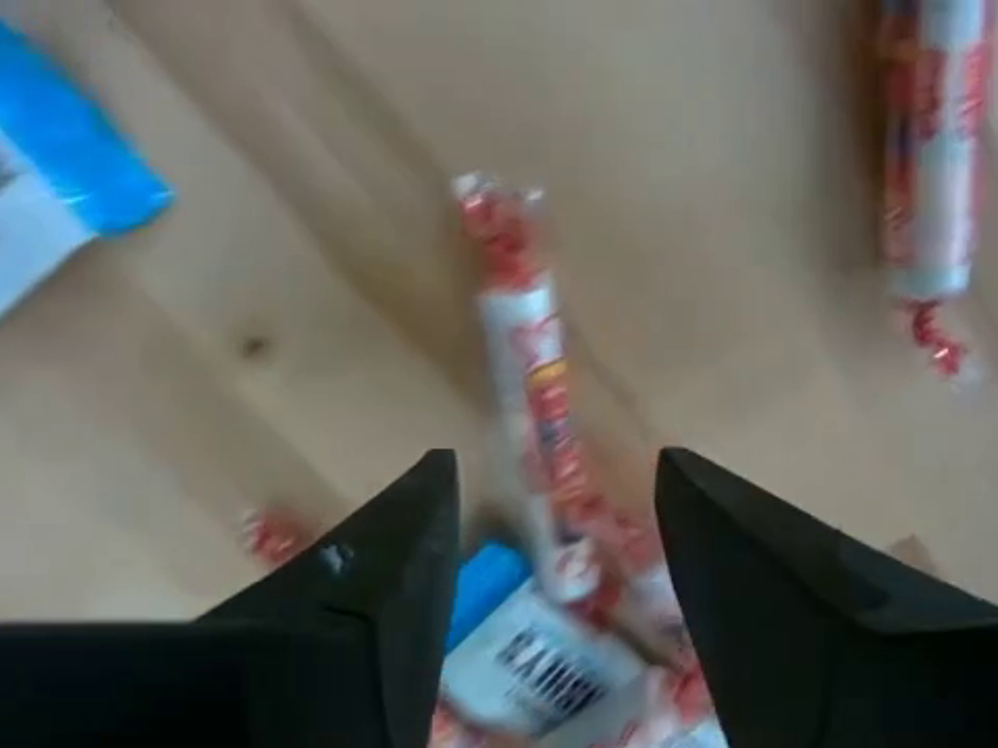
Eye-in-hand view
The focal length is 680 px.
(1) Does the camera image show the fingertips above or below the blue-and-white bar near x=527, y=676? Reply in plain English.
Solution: In the camera image, the fingertips are above the blue-and-white bar near x=527, y=676.
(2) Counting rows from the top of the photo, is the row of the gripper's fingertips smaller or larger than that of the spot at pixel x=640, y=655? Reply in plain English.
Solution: The row number is smaller for the gripper's fingertips.
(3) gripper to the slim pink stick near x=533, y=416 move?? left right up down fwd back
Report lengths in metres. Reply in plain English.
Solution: For the tool tip to get to the slim pink stick near x=533, y=416, move it 0.007 m to the left, 0.005 m up and 0.017 m forward.
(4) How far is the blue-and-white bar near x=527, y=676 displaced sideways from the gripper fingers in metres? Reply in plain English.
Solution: I need to move sideways to line up with the blue-and-white bar near x=527, y=676, and the move is 0.008 m to the left.
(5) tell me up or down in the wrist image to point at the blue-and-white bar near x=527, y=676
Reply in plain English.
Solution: For the jaws to point directly at the blue-and-white bar near x=527, y=676, the camera frame direction is down.
